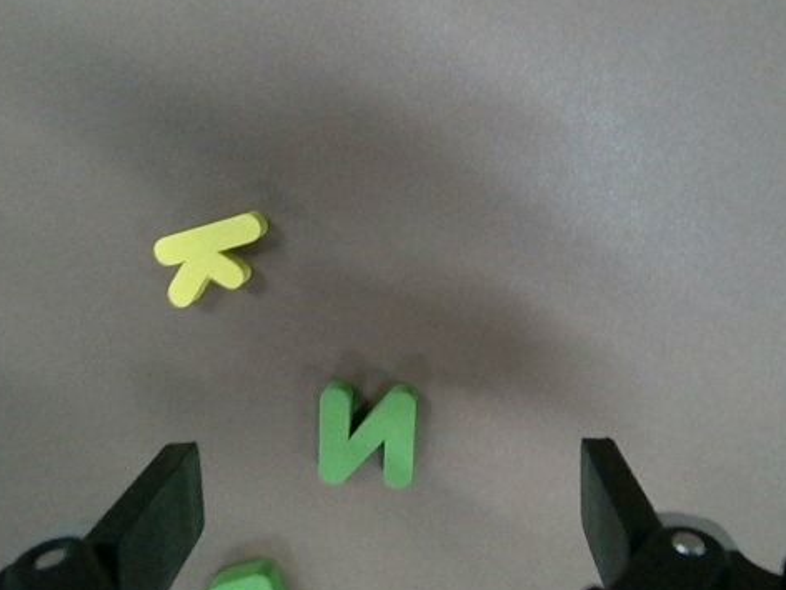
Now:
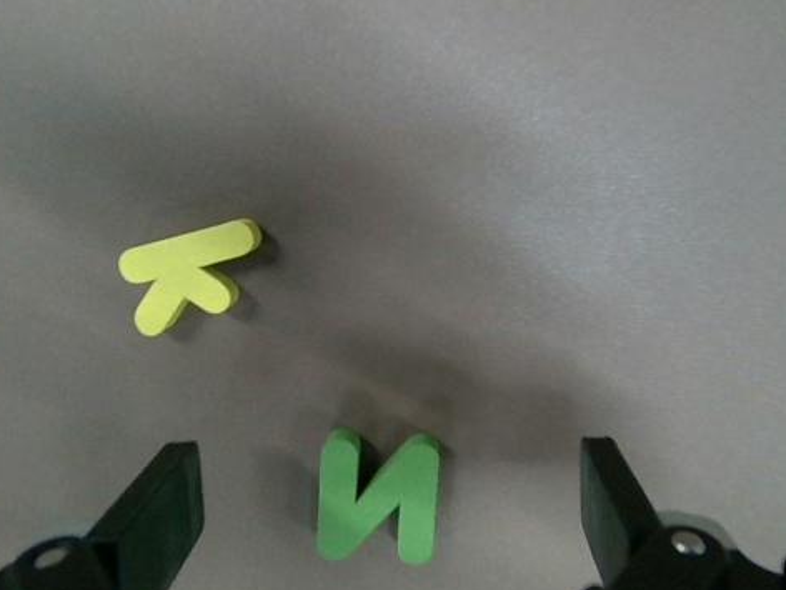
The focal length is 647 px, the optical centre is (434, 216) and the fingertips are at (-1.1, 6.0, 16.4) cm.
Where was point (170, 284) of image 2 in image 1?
[195, 265]
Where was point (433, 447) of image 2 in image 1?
[412, 397]
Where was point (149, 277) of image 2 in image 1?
[178, 260]
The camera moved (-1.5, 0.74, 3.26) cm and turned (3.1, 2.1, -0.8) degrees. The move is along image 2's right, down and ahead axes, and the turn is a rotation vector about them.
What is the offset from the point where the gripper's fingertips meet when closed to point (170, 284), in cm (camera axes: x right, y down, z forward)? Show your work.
In image 1: (195, 265)
Lens distortion: small
Without the rotation = (195, 265) rotated by (-3.1, -2.1, 0.8) degrees = (165, 298)
Shift in y = 298 - 284 = 14 px
Pixels from centre = 298 - 216 = 82 px
Depth = (focal length * move down - pixels from centre * move ahead) / shift = (647 * 0.74 - 82 * 3.26) / 14 = (478.78 - 267.32) / 14 = 211.46 / 14 = 15.1 cm
Right of the camera = (x - centre x) * depth / focal length = (170 - 434) * 15.1 / 647 = -6.2 cm
Down from the camera = (y - centre y) * depth / focal length = (284 - 216) * 15.1 / 647 = 1.6 cm
From the fingertips = (right, down, depth) - fingertips = (-6.2, 1.6, 15.1) - (-1.1, 6.0, 16.4) = (-5.1, -4.4, -1.3) cm
If I closed now, would that point be between the fingertips? no
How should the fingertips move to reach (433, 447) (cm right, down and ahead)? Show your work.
In image 1: (412, 397)
Lens distortion: small
Without the rotation = (412, 397) rotated by (-3.1, -2.1, 0.8) degrees = (385, 435)
Shift in x = 385 - 433 = -48 px
Pixels from centre = 385 - 434 = -49 px
Depth = (focal length * move right - pixels from centre * move ahead) / shift = (647 * (-1.5) - (-49) * 3.26) / (-48) = (-970.5 - (-159.74)) / (-48) = -810.76 / (-48) = 16.9 cm
Right of the camera = (x - centre x) * depth / focal length = (433 - 434) * 16.9 / 647 = 0.0 cm
Down from the camera = (y - centre y) * depth / focal length = (447 - 216) * 16.9 / 647 = 6.0 cm
From the fingertips = (right, down, depth) - fingertips = (0.0, 6.0, 16.9) - (-1.1, 6.0, 16.4) = (1.1, 0.0, 0.5) cm
If I closed now, would that point be between the fingertips? yes
